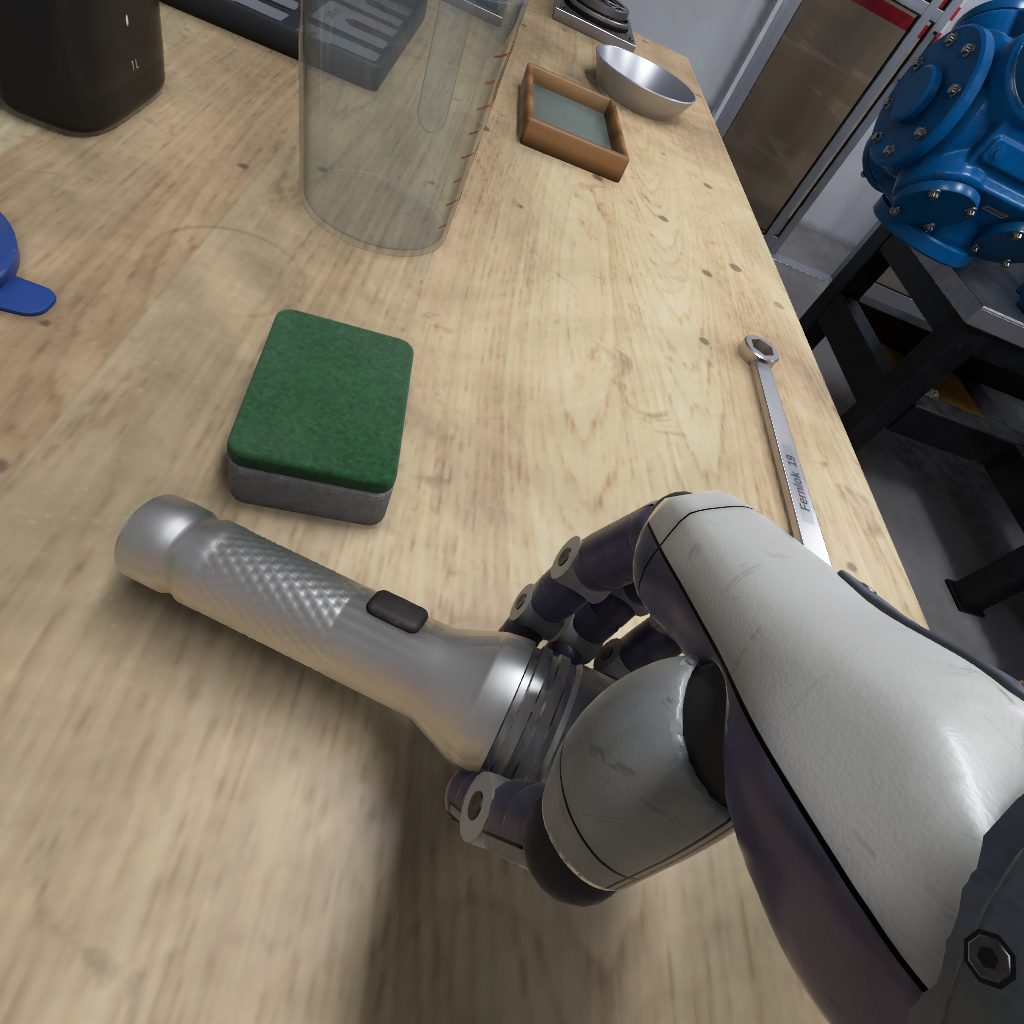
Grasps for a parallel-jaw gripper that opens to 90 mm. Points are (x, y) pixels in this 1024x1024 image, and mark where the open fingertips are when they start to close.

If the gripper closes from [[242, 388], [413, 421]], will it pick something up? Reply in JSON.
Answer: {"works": true}

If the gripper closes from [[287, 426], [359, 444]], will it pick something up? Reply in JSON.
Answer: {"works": false, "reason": "too_narrow"}

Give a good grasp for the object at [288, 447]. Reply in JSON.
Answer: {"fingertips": [[227, 404], [420, 447]]}

